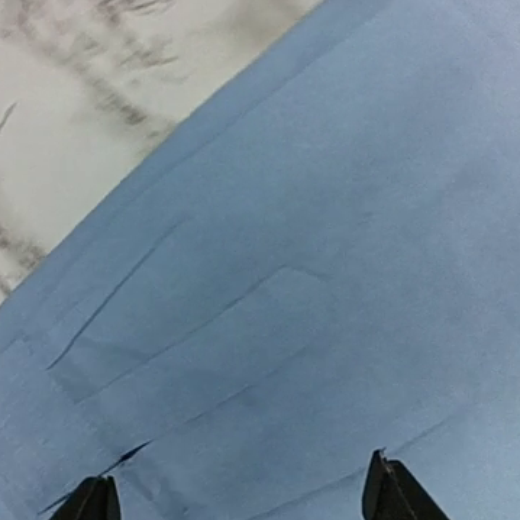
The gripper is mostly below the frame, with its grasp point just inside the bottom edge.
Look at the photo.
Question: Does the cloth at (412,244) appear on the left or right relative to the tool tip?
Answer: right

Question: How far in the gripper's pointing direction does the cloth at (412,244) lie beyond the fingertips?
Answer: 4.2 inches

